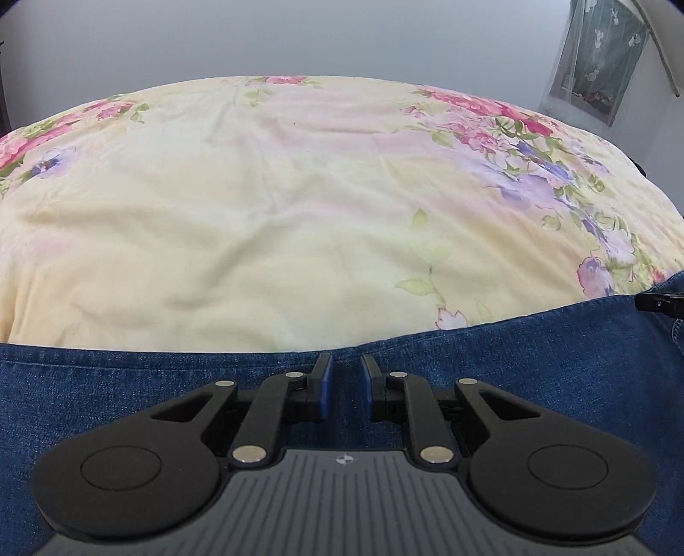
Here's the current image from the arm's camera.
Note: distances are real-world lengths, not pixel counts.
Report the point-to-point distance between the spot at 386,195 and the spot at 582,323. -> About 17.4 centimetres.
Which is nearer in depth, the spot at 426,234 or the spot at 355,21? -> The spot at 426,234.
From where this photo was taken, how far away is the spot at 386,195? -> About 24.1 centimetres.
Measure how much further back the spot at 582,323 is relative to the spot at 473,527. -> About 12.9 centimetres.
Give the depth of the spot at 130,142 relative to the camera. -> About 26.4 centimetres.
Give me the direct distance from the spot at 470,57 to the spot at 355,21. -> About 65.0 centimetres.
depth from camera for the spot at 470,57 -> About 129.7 centimetres.
